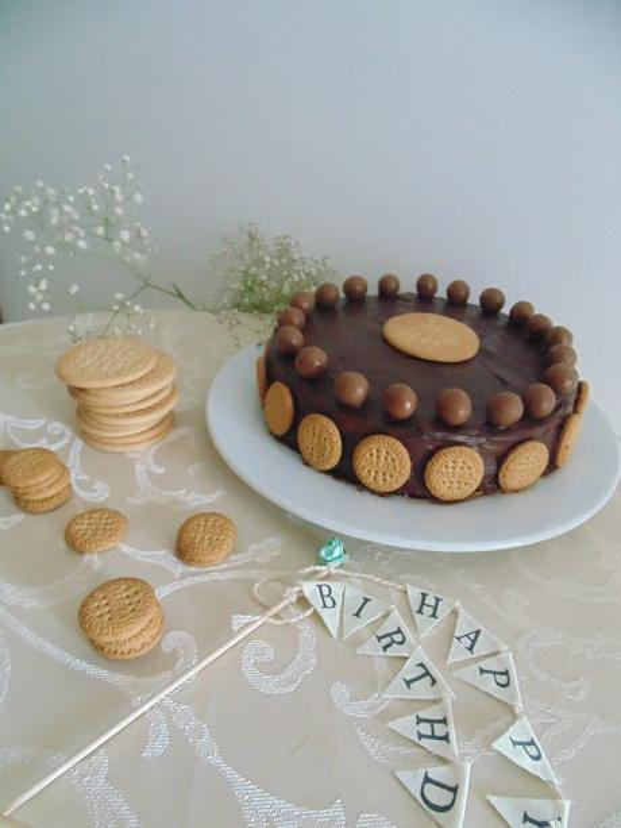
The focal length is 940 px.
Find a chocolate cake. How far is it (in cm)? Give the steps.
Pixel: (423, 388)
Endpoints: (258, 366), (582, 409)
Apparent size = √((582 − 258)² + (409 − 366)²) = 327 px
Real size ≈ 20.0 cm
Distance from the camera = focal length × real size / apparent size = 940 × 20.0 / 327 = 57.5 cm
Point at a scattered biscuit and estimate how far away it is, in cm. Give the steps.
Pixel: (205, 539)
Endpoints: (177, 553), (234, 526)
Apparent size = √((234 − 177)² + (553 − 526)²) = 63 px
Real size ≈ 3.6 cm
Distance from the camera = focal length × real size / apparent size = 940 × 3.6 / 63 = 53.7 cm
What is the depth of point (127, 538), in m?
0.55
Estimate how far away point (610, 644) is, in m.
0.50
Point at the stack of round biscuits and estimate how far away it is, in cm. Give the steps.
Pixel: (120, 392)
Endpoints: (78, 345), (162, 438)
Apparent size = √((162 − 78)² + (438 − 345)²) = 125 px
Real size ≈ 8.1 cm
Distance from the camera = focal length × real size / apparent size = 940 × 8.1 / 125 = 60.9 cm
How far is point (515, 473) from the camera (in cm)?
55.7
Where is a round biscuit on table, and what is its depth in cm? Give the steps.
Pixel: (105, 362)
Endpoints: (57, 369), (155, 354)
Apparent size = √((155 − 57)² + (369 − 354)²) = 99 px
Real size ≈ 6.4 cm
Distance from the camera = focal length × real size / apparent size = 940 × 6.4 / 99 = 60.8 cm
